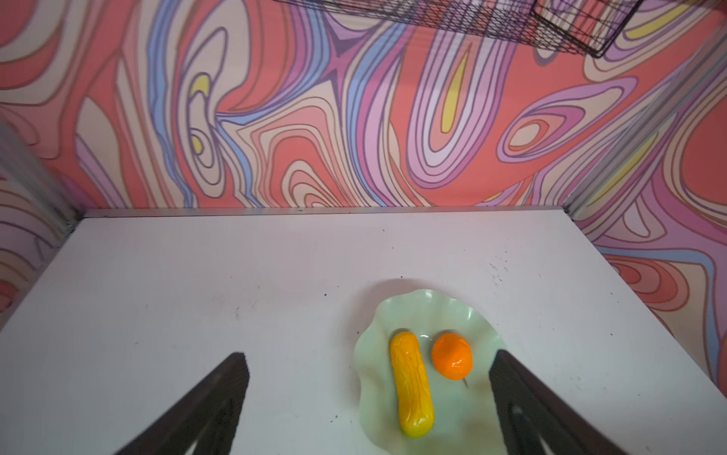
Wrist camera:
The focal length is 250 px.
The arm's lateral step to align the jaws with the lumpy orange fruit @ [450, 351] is thirteen centimetres right.
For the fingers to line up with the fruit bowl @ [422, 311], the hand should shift ten centimetres right.
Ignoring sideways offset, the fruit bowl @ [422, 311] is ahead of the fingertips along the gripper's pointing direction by twenty-five centimetres.
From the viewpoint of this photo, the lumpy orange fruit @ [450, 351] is thirty-seven centimetres away.
